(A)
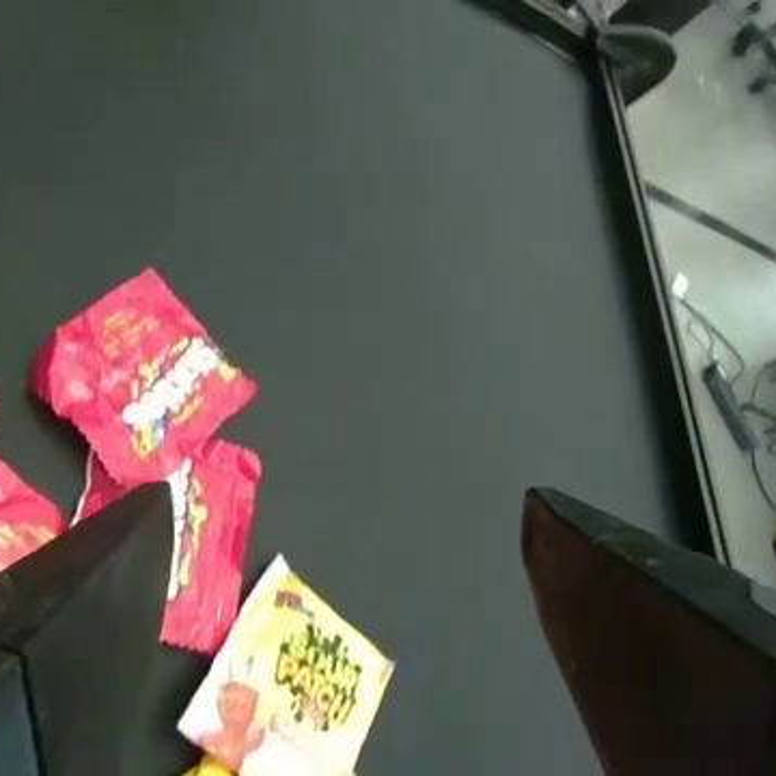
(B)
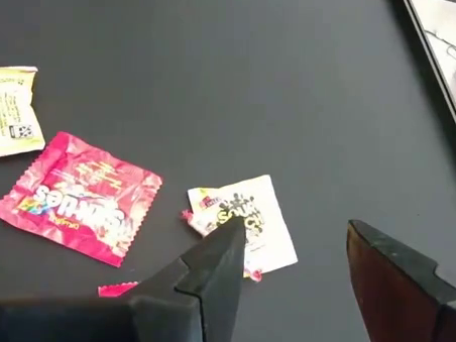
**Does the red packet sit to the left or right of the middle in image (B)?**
Left.

